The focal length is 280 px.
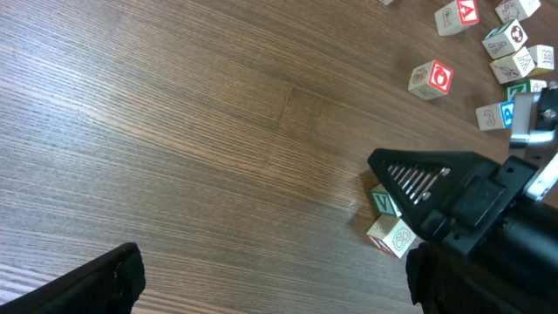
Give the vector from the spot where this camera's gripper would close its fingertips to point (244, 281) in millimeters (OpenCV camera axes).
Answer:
(-32, 82, 169)

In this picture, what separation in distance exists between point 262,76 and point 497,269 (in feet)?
0.763

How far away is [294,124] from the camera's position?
28.5 centimetres

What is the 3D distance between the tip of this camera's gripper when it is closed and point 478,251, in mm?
140

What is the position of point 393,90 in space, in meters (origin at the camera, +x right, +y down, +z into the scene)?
(0.131, -0.078, 0.324)

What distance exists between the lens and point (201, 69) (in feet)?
0.852

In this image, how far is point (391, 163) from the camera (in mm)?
228

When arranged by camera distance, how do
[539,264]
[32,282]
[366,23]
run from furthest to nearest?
[366,23], [32,282], [539,264]

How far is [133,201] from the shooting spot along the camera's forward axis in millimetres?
239

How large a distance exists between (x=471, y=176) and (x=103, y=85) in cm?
28.2

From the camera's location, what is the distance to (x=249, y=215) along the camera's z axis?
0.879ft

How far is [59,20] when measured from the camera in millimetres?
227

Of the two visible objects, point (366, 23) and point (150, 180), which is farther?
point (366, 23)

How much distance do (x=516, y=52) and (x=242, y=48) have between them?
0.343 meters

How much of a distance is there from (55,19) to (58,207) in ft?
0.495

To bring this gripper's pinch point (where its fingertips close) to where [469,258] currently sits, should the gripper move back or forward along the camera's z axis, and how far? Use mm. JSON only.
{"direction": "forward", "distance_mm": 75}

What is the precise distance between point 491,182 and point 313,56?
0.660ft

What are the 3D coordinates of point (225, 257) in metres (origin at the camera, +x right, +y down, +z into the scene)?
(-0.050, 0.092, 0.260)

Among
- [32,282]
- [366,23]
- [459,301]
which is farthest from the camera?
[366,23]

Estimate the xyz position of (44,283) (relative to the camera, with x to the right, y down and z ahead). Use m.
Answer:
(-0.183, 0.097, 0.217)

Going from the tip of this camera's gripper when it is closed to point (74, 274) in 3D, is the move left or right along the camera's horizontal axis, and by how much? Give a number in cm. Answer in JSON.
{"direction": "left", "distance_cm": 5.1}

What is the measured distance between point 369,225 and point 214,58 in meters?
0.234

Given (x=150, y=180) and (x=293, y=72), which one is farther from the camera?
(x=293, y=72)

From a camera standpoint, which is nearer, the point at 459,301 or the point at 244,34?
the point at 459,301

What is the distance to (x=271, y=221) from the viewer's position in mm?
274

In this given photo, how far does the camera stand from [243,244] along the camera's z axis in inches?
10.44

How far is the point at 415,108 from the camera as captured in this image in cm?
33.3
